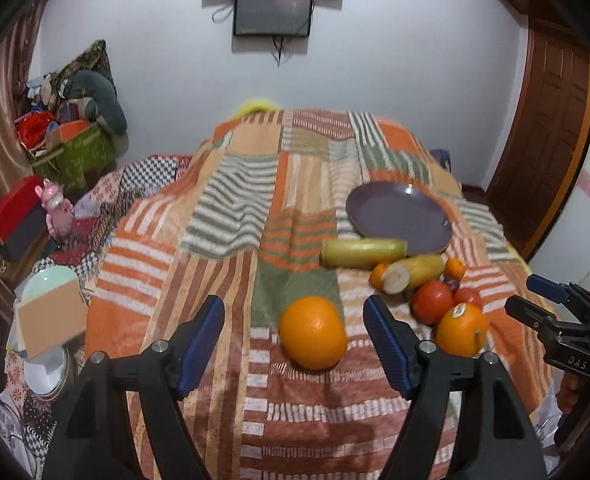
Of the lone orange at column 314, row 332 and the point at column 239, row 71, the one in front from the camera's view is the lone orange at column 314, row 332.
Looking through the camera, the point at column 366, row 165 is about 21 inches away.
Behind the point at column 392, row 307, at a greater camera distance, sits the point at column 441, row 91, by 36 inches.
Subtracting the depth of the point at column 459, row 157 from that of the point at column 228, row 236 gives -48 inches.
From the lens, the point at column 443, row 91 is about 46 inches away.
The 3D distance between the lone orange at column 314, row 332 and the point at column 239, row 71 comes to 54 inches.
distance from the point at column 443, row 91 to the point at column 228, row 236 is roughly 69 inches
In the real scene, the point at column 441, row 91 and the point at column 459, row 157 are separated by 25 inches, point to point.
